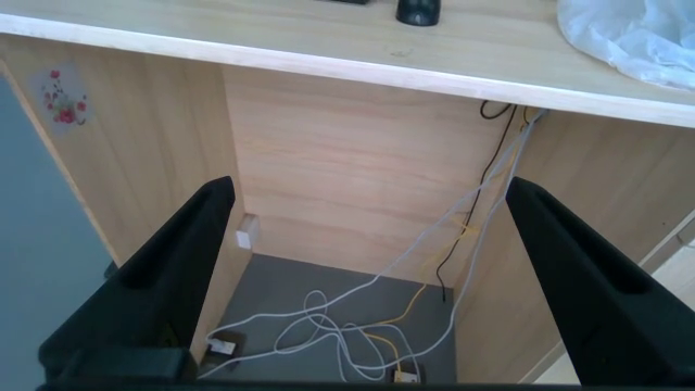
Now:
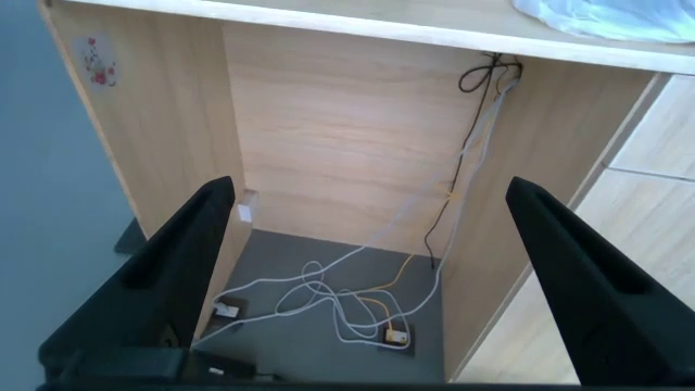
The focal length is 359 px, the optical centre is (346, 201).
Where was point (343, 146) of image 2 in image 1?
[351, 172]
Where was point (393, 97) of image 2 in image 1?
[408, 122]
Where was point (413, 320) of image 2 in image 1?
[423, 360]
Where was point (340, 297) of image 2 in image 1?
[345, 332]
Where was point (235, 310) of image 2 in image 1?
[231, 346]
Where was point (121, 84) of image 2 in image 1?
[93, 121]
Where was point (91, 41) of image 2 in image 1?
[55, 74]
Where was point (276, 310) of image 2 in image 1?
[275, 346]
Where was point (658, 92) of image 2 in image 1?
out of view
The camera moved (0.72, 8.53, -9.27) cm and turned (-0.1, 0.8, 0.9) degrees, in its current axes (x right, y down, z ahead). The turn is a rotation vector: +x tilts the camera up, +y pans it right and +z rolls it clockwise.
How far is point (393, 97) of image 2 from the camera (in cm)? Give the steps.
In image 1: (408, 122)
Lens distortion: small
Corrected for the turn = (408, 122) rotated by (0.1, -0.8, -0.9) degrees = (402, 121)
Parallax in y = 121 - 97 = 24 px
Pixels from centre = 121 - 201 = -80 px
Depth = (focal length × move down - pixels from centre × move ahead) / parallax = (359 × 8.53 - (-80) × (-9.27)) / 24 = (3062.27 - 741.6) / 24 = 2320.67 / 24 = 96.7 cm
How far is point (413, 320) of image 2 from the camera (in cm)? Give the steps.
In image 1: (423, 360)
Lens distortion: small
Corrected for the turn = (423, 360) rotated by (0.1, -0.8, -0.9) degrees = (420, 358)
Parallax in y = 358 - 320 = 38 px
Pixels from centre = 358 - 201 = 157 px
Depth = (focal length × move down - pixels from centre × move ahead) / parallax = (359 × 8.53 - 157 × (-9.27)) / 38 = (3062.27 - (-1455.39)) / 38 = 4517.66 / 38 = 118.9 cm
